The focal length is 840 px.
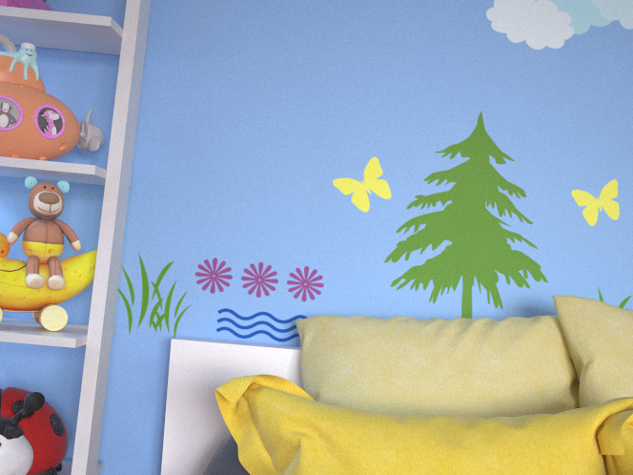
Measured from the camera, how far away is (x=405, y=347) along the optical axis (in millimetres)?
1519

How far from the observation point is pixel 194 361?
1.71 meters

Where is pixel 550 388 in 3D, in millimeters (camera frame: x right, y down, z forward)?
(417, 268, 1463)

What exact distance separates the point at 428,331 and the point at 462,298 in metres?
0.26

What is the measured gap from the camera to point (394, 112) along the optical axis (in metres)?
1.80

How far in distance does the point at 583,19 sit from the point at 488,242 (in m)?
0.51

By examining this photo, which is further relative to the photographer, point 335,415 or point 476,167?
point 476,167

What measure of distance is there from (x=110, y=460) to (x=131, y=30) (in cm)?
88

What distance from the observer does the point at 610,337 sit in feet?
4.87

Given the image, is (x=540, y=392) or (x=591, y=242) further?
(x=591, y=242)

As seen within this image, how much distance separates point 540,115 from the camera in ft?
5.87

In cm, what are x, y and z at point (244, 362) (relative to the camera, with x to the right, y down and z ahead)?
(-15, 25, 171)

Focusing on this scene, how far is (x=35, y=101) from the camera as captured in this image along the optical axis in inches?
63.1

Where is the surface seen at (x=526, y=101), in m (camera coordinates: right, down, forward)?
(0.44, -0.29, 1.79)

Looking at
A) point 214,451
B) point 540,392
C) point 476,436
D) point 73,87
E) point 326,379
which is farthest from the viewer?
point 73,87

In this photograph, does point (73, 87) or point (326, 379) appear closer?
point (326, 379)

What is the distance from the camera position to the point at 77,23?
159 centimetres

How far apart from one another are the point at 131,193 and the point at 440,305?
0.69m

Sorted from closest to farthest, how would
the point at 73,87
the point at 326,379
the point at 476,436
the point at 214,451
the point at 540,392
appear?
1. the point at 476,436
2. the point at 540,392
3. the point at 326,379
4. the point at 214,451
5. the point at 73,87

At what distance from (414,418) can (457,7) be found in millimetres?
952

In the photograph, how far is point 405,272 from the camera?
5.86 ft

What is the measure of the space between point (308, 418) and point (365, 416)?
0.08 metres

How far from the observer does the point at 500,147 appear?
70.4 inches
